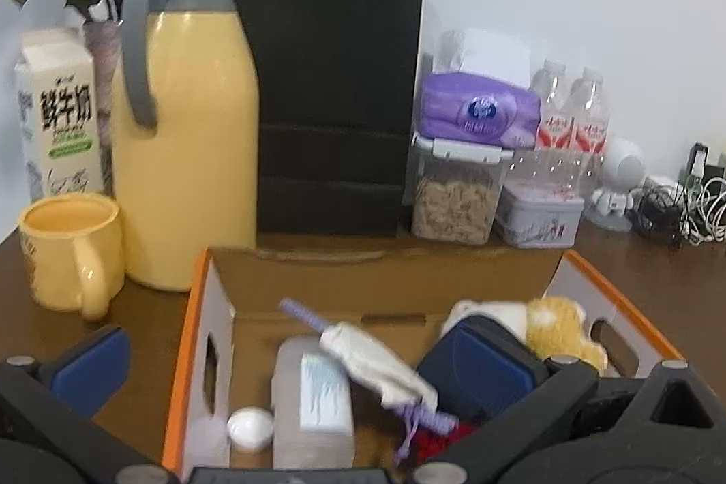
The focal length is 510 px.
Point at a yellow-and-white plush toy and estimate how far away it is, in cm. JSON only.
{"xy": [562, 318], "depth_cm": 33.6}
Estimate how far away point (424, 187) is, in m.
0.571
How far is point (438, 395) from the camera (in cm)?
31.1
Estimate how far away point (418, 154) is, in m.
0.584
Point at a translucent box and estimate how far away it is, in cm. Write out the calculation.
Pixel: (313, 403)
Edges: (270, 403), (351, 401)
Span in pixels = √((351 − 270)² + (403 − 401)²) = 81 px
True span ≈ 4.2 cm
Depth = focal length × true span ÷ span in pixels = 510 × 4.2 ÷ 81 = 26.4 cm
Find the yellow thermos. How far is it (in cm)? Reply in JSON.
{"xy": [187, 117], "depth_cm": 40.6}
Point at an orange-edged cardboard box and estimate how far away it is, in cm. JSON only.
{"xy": [197, 294], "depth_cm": 33.0}
